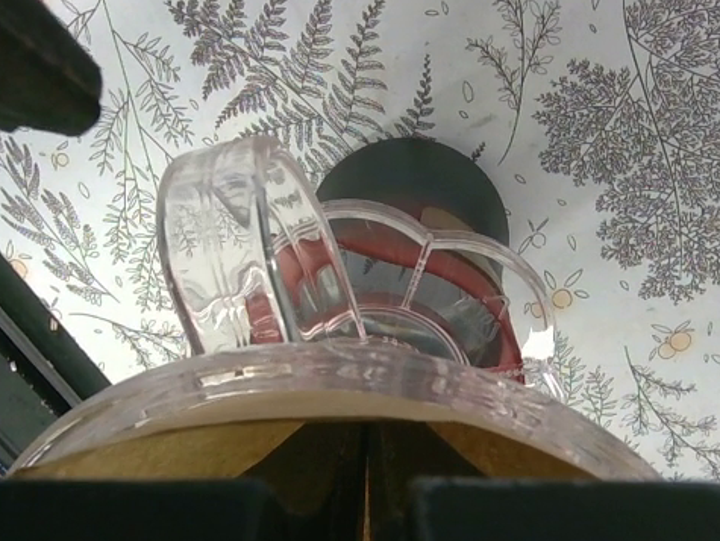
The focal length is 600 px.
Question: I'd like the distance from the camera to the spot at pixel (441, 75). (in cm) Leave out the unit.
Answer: 25.0

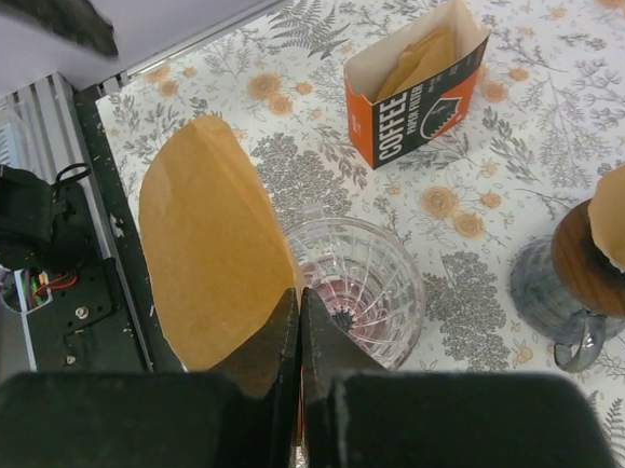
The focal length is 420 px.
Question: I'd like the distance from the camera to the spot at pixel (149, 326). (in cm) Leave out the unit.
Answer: 48.9

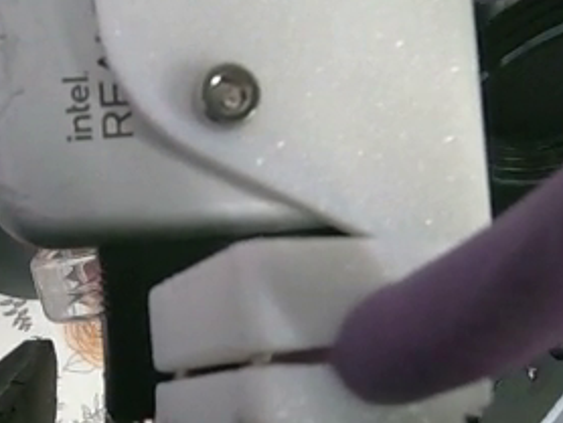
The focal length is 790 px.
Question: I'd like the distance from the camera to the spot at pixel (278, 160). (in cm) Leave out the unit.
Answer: 6.6

